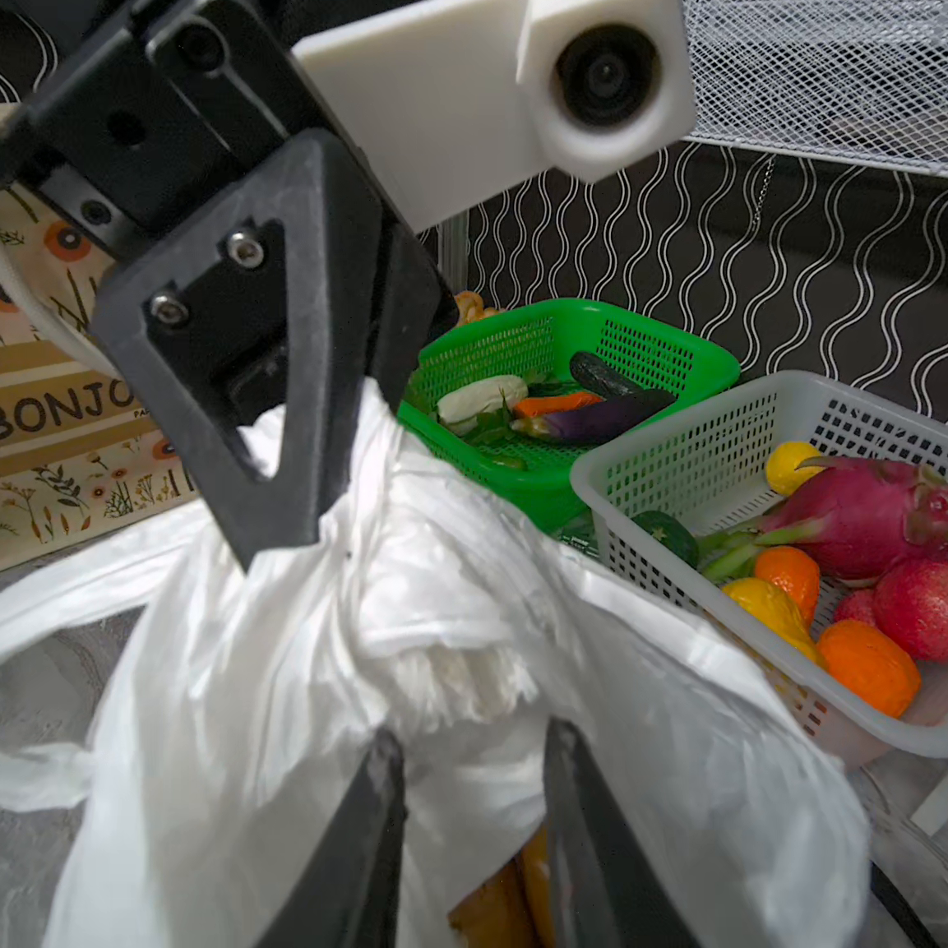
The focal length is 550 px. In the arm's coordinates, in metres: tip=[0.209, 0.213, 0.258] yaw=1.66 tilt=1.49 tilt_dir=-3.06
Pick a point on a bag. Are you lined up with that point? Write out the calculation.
Bag: at (441, 627)
Going straight down, the gripper lands at: (470, 754)
Gap right in the image ≈ -0.006 m
Gap up in the image ≈ 0.004 m
Image right, in the arm's axes = (cos(yaw), sin(yaw)) = (cos(1.66), sin(1.66)) = (-0.089, 0.996)
Image up, in the arm's axes = (-sin(yaw), cos(yaw)) = (-0.996, -0.089)
Move = gap right * image right + gap up * image up = -0.006 * (-0.089, 0.996) + 0.004 * (-0.996, -0.089) = (-0.003, -0.006) m
New position = tip + move = (0.209, 0.213) + (-0.003, -0.006) = (0.206, 0.207) m
Distance to move = sqrt((-0.003)^2 + (-0.006)^2) = 0.007 m
Lined up (within 0.02 m)? 0.007 < 0.02, so yes
